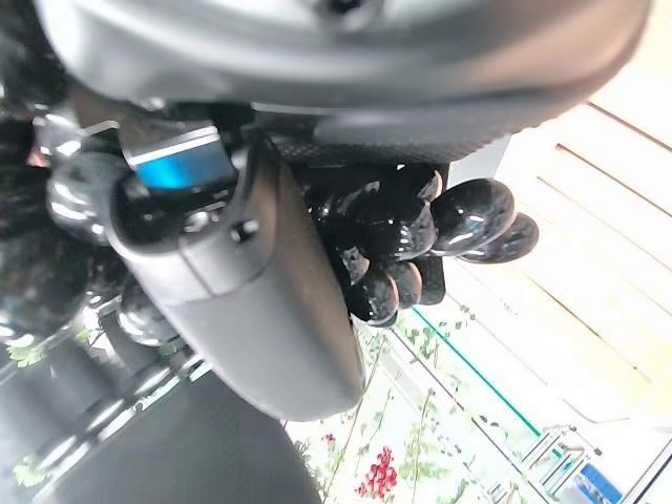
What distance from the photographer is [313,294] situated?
0.207 ft

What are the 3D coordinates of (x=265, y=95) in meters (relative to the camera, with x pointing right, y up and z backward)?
(-0.010, 0.024, -0.047)

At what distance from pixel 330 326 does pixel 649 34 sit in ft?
1.105

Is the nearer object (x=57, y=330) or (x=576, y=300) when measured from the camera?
(x=57, y=330)

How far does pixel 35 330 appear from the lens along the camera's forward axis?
0.284ft

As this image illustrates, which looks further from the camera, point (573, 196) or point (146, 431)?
point (573, 196)

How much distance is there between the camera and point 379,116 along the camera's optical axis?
5.3 cm

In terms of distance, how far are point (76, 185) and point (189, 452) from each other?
0.121 m

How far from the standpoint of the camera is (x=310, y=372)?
0.211 feet

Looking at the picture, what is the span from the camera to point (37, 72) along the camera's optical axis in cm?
6.4

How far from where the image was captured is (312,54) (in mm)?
40

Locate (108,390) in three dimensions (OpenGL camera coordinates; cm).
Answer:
(-9.6, -5.5, -13.5)

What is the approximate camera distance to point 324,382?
6.7 centimetres

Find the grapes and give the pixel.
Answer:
[420,226]

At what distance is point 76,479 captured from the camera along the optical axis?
0.129 meters

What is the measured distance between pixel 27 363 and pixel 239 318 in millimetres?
123

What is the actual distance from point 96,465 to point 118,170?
0.436 feet

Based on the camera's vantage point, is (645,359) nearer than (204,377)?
No
